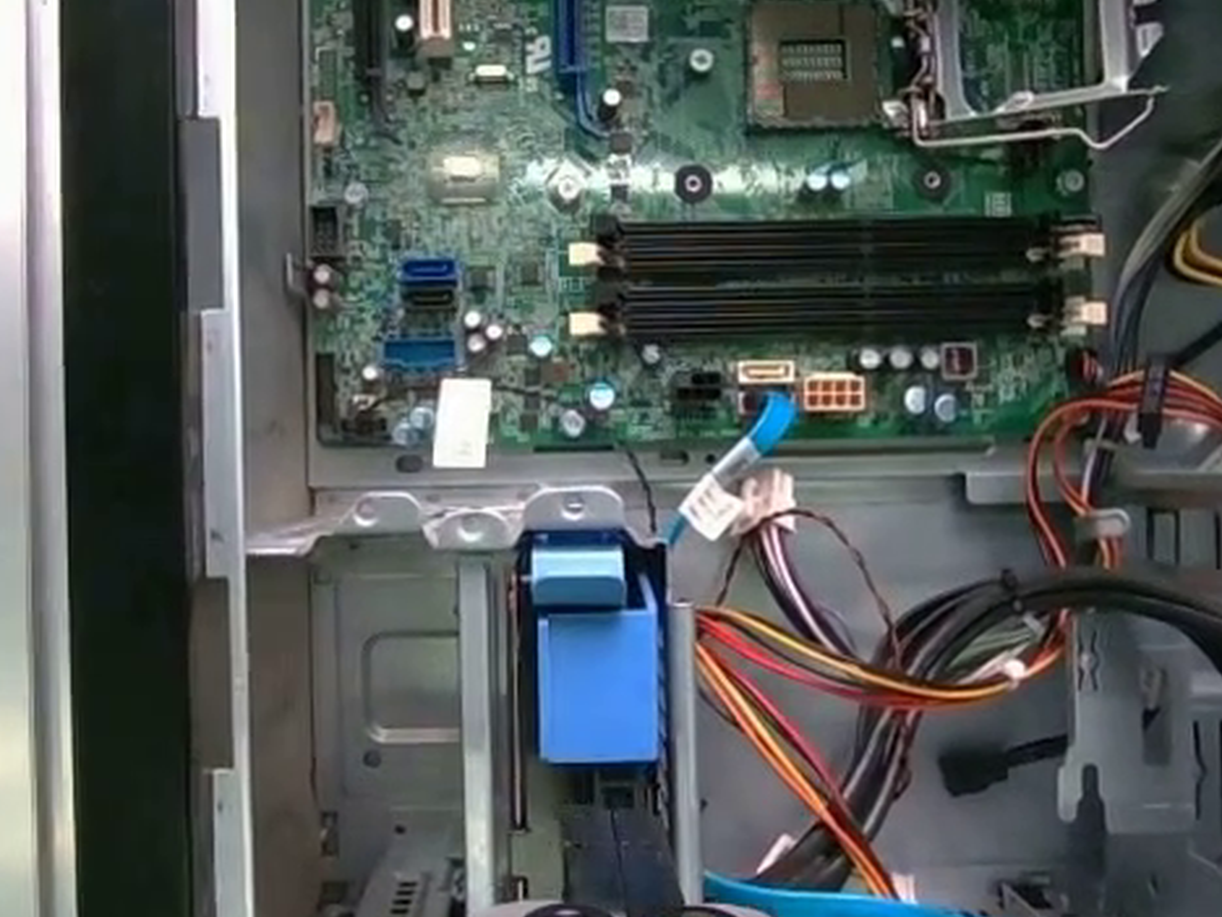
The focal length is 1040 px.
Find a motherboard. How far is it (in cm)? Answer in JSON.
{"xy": [656, 168], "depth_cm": 32.3}
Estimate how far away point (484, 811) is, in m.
0.18
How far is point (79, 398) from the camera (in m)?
0.17
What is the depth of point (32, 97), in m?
0.34
